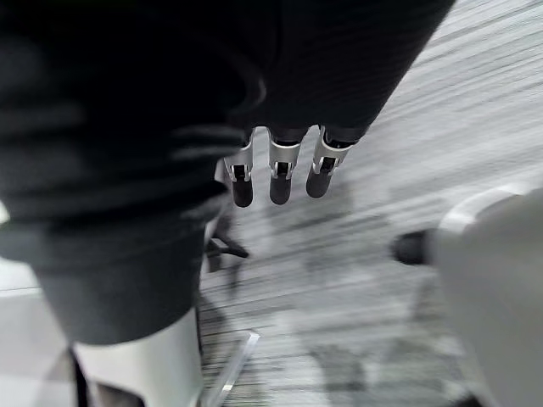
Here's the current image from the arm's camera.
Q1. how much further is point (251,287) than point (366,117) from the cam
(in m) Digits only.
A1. 0.577

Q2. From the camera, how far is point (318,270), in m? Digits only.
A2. 0.585

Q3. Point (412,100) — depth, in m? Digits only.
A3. 0.539

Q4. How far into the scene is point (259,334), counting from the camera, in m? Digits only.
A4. 0.630

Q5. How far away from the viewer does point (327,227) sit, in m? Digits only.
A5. 0.587

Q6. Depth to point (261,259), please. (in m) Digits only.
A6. 0.648

